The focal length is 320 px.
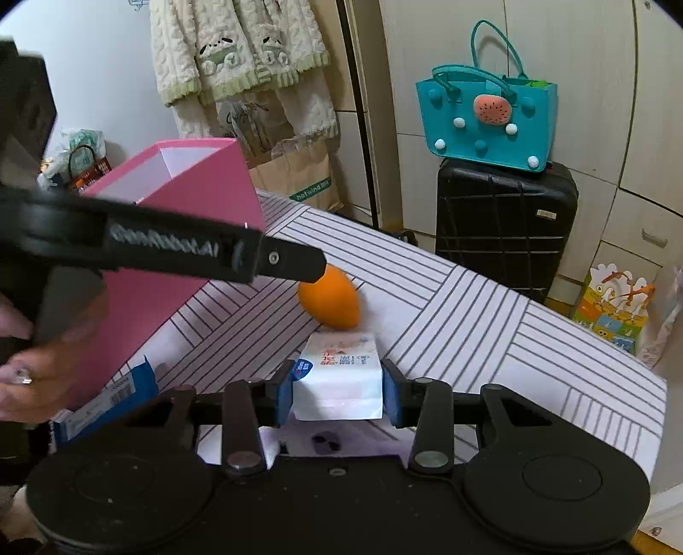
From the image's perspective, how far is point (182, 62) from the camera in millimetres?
601

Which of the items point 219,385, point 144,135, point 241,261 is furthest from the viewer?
point 144,135

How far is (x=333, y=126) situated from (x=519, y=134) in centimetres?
74.8

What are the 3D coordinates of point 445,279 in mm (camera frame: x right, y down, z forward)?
(86, -12, 244)

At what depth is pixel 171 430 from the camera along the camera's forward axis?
0.217 feet

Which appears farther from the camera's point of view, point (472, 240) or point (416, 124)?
point (416, 124)

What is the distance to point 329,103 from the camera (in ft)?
3.349

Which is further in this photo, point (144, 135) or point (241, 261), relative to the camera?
point (144, 135)

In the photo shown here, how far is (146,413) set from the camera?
74mm

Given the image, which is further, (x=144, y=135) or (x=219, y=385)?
(x=144, y=135)

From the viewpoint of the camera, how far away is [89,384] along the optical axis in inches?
8.11

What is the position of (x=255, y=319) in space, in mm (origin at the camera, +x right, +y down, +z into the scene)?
(-65, 19, 247)

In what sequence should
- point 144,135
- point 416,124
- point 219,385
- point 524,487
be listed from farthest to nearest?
point 144,135 > point 416,124 > point 219,385 > point 524,487

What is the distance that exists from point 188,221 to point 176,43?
889mm

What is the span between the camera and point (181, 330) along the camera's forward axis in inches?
9.92

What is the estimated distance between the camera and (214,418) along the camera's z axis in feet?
0.296

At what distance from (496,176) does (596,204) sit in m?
0.369

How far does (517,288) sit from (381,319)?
0.677 meters

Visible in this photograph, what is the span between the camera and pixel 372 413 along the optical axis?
0.138 metres

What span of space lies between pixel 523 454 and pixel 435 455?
20 millimetres

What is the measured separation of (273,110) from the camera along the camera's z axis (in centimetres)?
114.5

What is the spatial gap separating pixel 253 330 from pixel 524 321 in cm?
20.5

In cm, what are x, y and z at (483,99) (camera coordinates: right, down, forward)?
(28.6, -38.4, 48.9)
